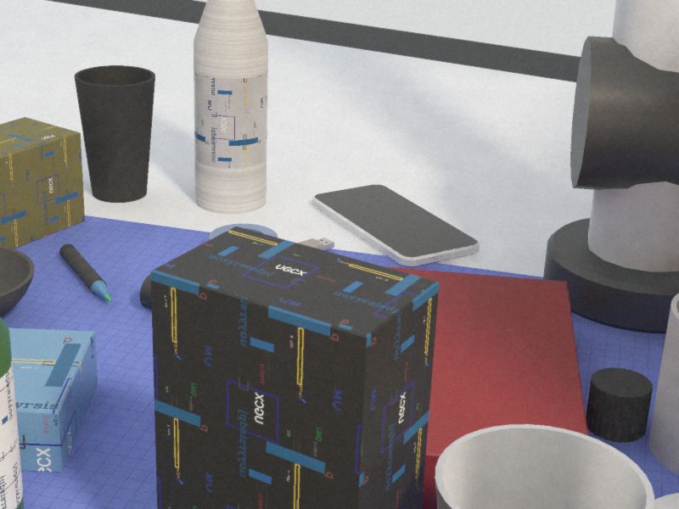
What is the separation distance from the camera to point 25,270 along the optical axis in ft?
2.658

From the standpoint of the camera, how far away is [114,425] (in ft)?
2.230

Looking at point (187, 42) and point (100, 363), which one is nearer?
point (100, 363)

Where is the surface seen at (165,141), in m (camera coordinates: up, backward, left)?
(0.110, -1.153, 0.168)

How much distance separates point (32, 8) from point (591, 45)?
1.082 metres

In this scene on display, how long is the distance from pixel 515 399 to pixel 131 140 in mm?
452

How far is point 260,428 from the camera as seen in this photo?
48.0cm

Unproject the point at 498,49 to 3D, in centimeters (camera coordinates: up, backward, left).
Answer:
(89.6, -520.9, -69.6)

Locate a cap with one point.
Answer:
(619, 405)

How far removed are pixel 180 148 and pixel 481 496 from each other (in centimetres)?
68.2

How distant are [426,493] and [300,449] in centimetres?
15.8

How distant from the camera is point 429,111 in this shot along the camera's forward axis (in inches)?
50.31

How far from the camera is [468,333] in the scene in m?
0.725

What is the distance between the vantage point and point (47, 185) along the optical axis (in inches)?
35.95

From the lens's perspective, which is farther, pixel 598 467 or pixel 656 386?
pixel 656 386

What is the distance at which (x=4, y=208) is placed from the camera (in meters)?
0.882

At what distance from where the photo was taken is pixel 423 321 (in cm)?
47.8

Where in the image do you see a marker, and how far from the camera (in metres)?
(84, 271), 0.845 metres

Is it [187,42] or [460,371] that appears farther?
[187,42]
